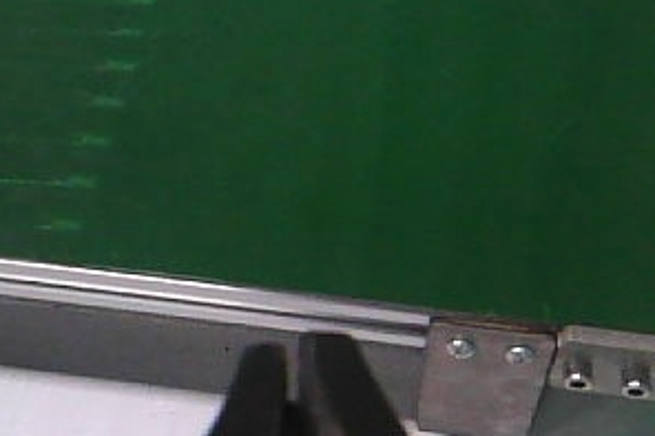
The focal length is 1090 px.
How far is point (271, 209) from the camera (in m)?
0.307
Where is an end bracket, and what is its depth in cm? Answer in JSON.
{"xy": [487, 381], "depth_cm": 30.2}
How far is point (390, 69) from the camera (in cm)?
33.7
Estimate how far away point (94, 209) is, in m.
0.307
